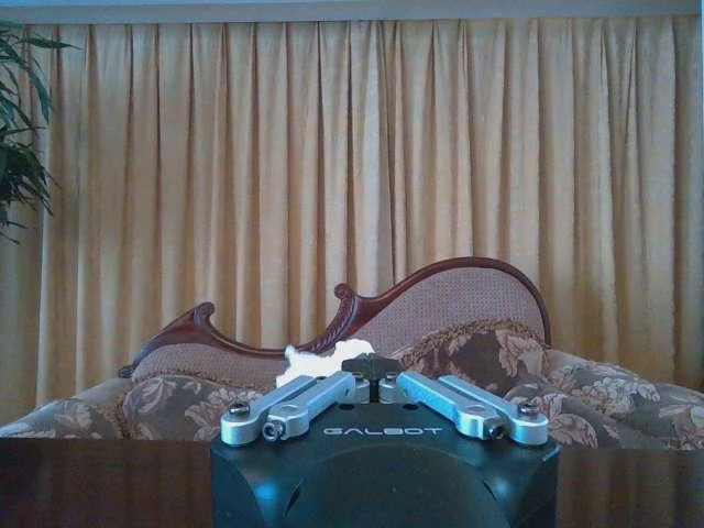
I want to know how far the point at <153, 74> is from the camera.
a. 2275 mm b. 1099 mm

a

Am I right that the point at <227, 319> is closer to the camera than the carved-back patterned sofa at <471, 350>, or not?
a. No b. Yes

a

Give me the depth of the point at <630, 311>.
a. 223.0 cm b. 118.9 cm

a

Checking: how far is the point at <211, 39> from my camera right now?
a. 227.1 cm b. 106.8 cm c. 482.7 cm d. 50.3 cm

a

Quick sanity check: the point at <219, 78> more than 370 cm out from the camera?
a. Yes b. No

b

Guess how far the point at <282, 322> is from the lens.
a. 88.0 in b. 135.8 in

a

